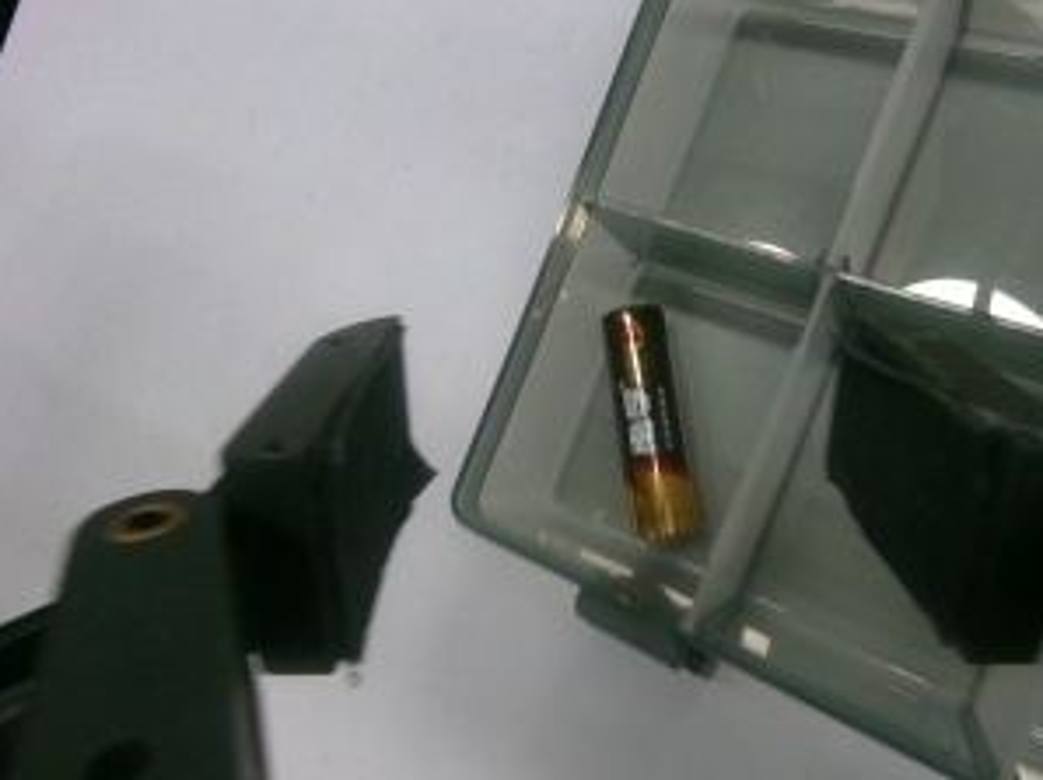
Input: The battery width?
Output: The battery is roughly 1.3 cm across.
Input: please estimate depth for the battery
Output: Looking through the camera, the battery is about 15.8 cm away.
Input: So how long's the battery?
Output: The true length of the battery, not its pixel size, is 5.0 cm.
